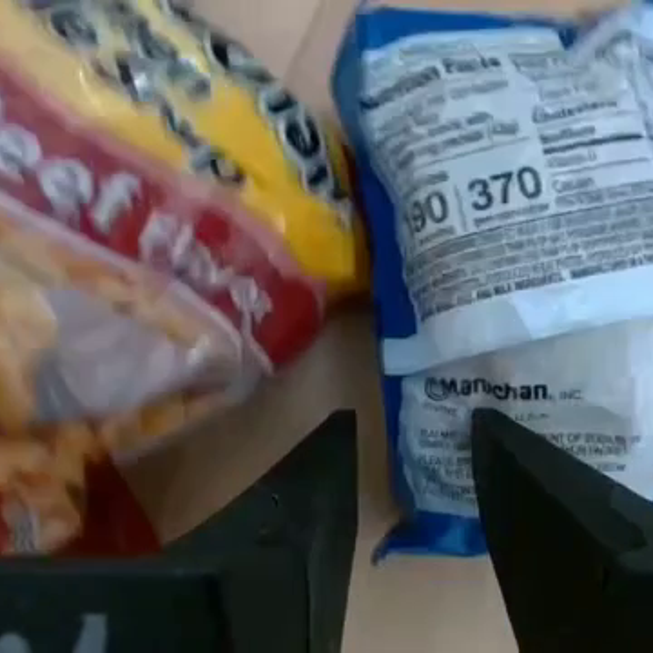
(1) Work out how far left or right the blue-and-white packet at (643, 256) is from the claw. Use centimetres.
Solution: Close to 3.7 centimetres right.
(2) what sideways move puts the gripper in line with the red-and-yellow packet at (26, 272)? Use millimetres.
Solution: Approximately 51 millimetres left.
